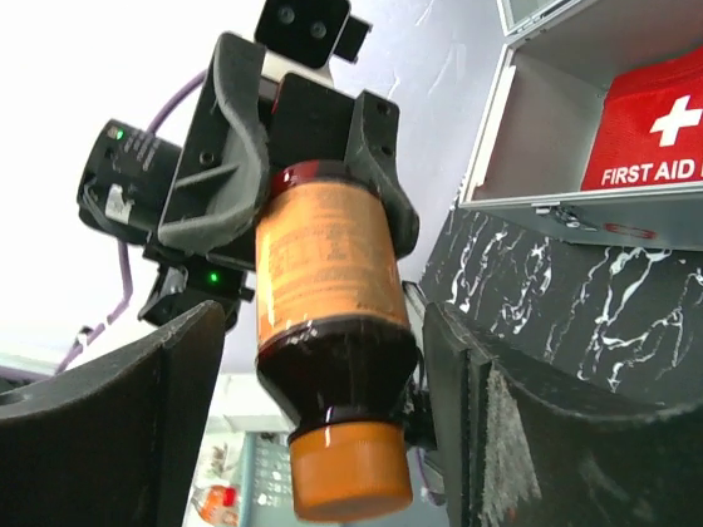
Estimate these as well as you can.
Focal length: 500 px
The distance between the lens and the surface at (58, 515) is 2.5 in.
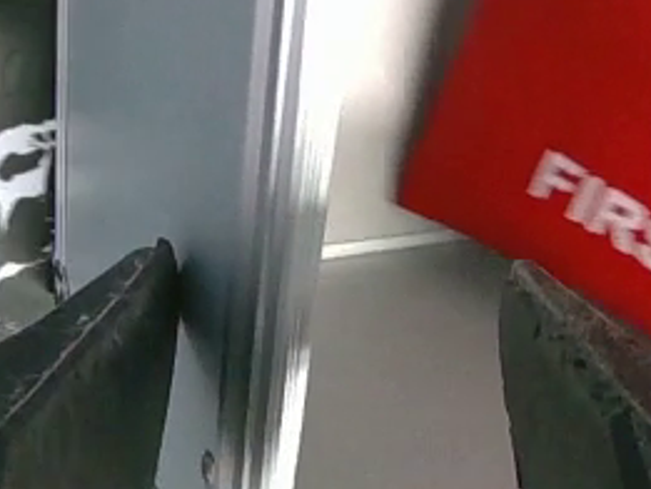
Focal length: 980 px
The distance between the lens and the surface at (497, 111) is 8.5 in.
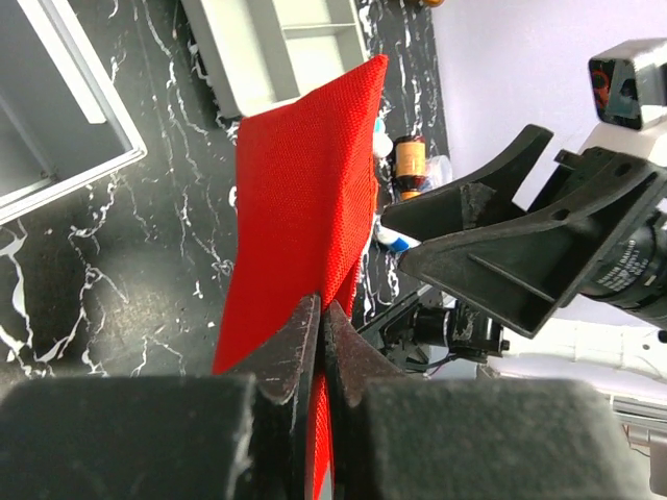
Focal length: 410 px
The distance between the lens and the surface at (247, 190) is 6.9 in.
